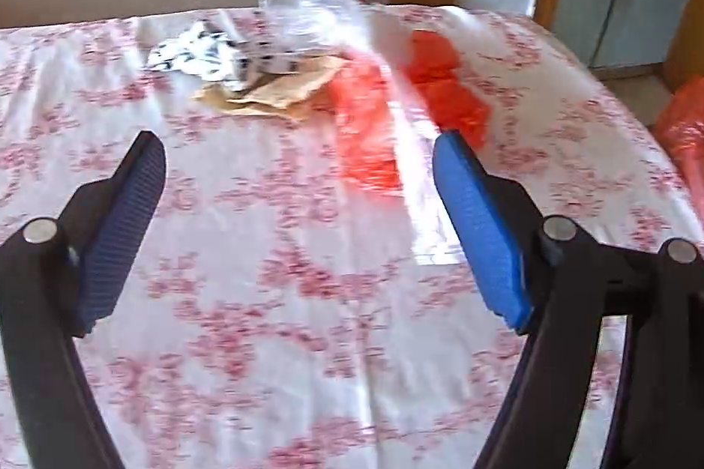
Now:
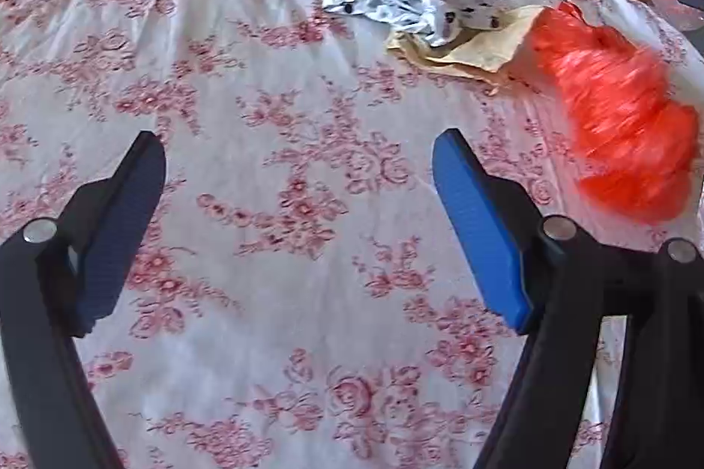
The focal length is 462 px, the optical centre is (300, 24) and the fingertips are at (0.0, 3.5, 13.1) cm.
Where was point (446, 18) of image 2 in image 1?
[241, 64]
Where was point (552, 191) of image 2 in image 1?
[339, 208]
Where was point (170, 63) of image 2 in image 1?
[26, 128]
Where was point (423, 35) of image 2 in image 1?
[225, 82]
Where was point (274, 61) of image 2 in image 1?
[103, 119]
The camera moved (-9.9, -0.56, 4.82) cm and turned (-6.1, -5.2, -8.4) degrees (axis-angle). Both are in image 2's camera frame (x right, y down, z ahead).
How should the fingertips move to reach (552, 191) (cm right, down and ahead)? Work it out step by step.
Match in image 1: (339, 208)
Lens distortion: too large to triangulate
Depth ≈ 20.0 cm
Right of the camera ≈ 13.0 cm
Down from the camera ≈ 8.6 cm
From the fingertips = (right, down, depth) − fingertips = (13.0, 8.6, 20.0) − (0.0, 3.5, 13.1) = (13.0, 5.1, 6.9) cm
Would the fingertips close on that exact spot? no
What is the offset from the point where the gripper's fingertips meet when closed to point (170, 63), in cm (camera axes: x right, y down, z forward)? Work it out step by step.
Match in image 1: (26, 128)
Lens distortion: too large to triangulate
Depth ≈ 24.9 cm
Right of the camera ≈ -7.2 cm
Down from the camera ≈ 2.2 cm
From the fingertips = (right, down, depth) − fingertips = (-7.2, 2.2, 24.9) − (0.0, 3.5, 13.1) = (-7.2, -1.3, 11.8) cm
Would the fingertips close on that exact spot? no
